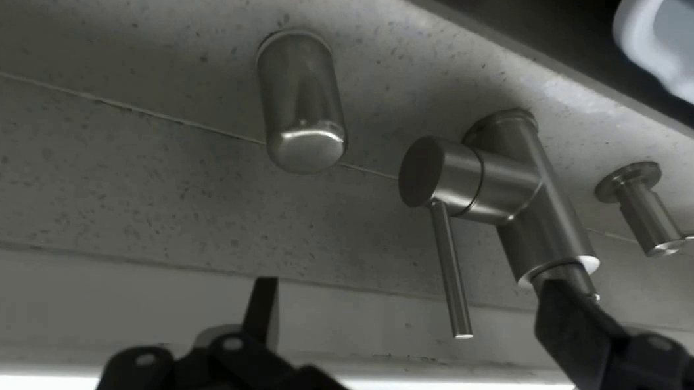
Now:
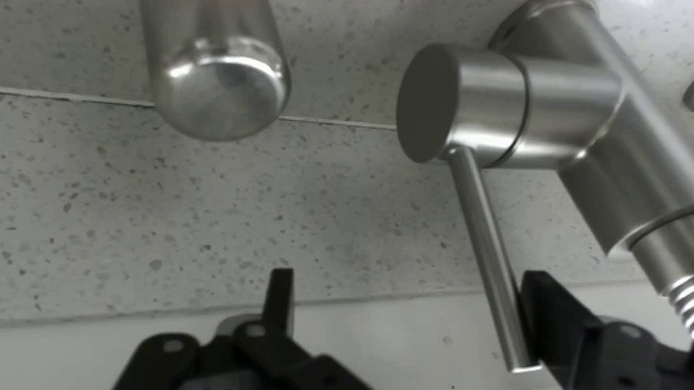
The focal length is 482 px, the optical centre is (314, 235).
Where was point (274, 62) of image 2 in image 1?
[340, 135]
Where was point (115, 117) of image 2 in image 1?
[211, 140]
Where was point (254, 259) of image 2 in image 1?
[293, 250]
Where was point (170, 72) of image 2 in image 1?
[283, 134]
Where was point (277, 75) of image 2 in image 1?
[341, 141]
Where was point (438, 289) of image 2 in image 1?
[407, 292]
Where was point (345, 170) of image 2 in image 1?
[355, 201]
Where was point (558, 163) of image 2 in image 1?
[497, 221]
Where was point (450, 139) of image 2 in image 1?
[433, 196]
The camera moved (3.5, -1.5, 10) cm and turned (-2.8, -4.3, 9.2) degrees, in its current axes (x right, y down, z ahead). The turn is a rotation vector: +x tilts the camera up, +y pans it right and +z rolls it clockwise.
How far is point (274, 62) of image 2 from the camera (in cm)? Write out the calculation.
Same point in image 1: (340, 135)
Lens distortion: small
Corrected for the turn = (340, 135) rotated by (2.8, 4.3, -9.2) degrees = (358, 104)
Parallax in x = 358 - 274 = 84 px
Pixels from centre = 358 - 314 = 44 px
Depth = (focal length * move right - pixels from centre * move ahead) / parallax = (482 * 3.5 - 44 * 10) / 84 = (1687 - 440) / 84 = 1247 / 84 = 14.8 cm
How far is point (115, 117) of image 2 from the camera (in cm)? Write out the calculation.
Same point in image 1: (211, 140)
Lens distortion: small
Corrected for the turn = (211, 140) rotated by (2.8, 4.3, -9.2) degrees = (232, 132)
Parallax in x = 232 - 115 = 117 px
Pixels from centre = 232 - 314 = -82 px
Depth = (focal length * move right - pixels from centre * move ahead) / parallax = (482 * 3.5 - (-82) * 10) / 117 = (1687 - (-820)) / 117 = 2507 / 117 = 21.4 cm
